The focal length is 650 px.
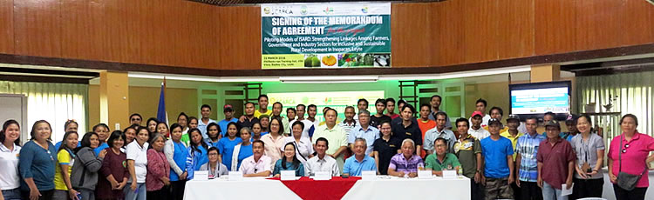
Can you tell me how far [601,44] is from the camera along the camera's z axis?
33.1 feet

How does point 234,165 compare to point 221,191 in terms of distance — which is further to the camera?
point 234,165

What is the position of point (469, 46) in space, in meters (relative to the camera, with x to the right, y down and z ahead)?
(2.73, -1.03, 12.53)

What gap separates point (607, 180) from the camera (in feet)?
31.3

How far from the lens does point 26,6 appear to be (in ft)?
33.2

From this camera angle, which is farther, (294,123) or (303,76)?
(303,76)

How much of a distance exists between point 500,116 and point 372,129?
2158 mm

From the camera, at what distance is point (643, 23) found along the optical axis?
9453 millimetres

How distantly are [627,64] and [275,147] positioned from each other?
6482 millimetres

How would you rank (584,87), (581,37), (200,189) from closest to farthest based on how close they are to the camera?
(200,189) → (581,37) → (584,87)

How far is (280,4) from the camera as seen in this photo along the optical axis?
1309cm

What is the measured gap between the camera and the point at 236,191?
24.4ft

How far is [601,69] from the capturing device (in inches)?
477

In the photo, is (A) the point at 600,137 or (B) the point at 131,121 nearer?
(A) the point at 600,137

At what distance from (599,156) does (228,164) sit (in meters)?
4.93

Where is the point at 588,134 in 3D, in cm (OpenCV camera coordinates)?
(328, 43, 823)

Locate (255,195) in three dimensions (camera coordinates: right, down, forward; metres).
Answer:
(-0.81, 1.08, 7.42)

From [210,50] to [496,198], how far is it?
6.82 m

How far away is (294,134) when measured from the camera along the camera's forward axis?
9.14 m

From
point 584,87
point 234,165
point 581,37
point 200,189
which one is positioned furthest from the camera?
point 584,87

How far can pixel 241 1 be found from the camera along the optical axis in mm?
13695

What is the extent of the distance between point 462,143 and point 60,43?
6618 mm

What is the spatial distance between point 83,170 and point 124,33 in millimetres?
4344
